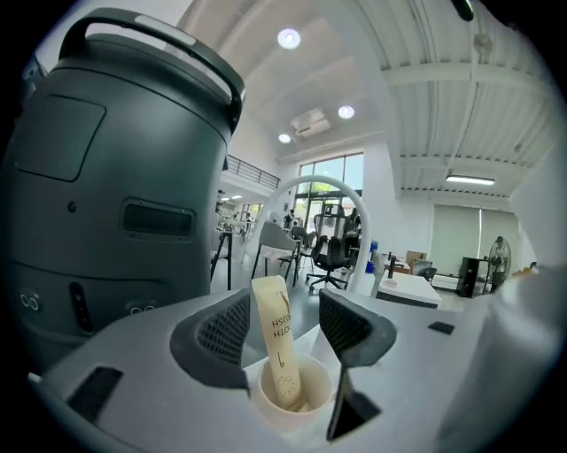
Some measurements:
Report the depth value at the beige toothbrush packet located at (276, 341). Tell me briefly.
Roughly 119 mm.
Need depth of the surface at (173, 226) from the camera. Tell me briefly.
The camera is 191 mm from the surface at (173, 226).
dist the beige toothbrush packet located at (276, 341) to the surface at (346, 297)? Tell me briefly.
Best guess: 107 mm.
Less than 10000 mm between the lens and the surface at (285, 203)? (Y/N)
Y
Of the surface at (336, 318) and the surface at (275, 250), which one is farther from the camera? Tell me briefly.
The farther one is the surface at (275, 250).
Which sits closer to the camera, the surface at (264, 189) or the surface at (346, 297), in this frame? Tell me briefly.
The surface at (346, 297) is the nearer one.
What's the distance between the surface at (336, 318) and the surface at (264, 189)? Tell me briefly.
I'd say 6364 mm.
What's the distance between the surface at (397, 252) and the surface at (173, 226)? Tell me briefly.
Roughly 4842 mm in a straight line.
